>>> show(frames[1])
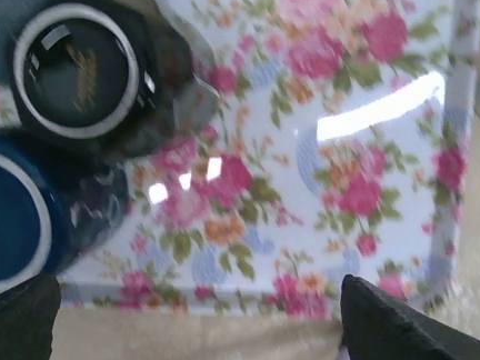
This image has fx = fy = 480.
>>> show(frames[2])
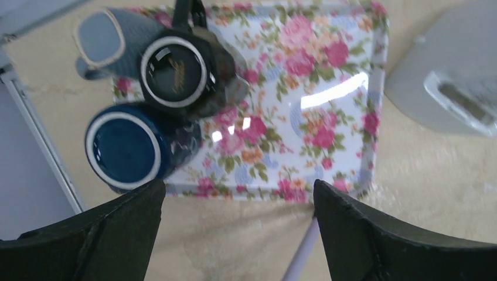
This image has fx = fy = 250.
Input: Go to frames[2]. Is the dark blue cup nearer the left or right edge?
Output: left
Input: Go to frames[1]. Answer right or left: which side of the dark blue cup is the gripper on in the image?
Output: right
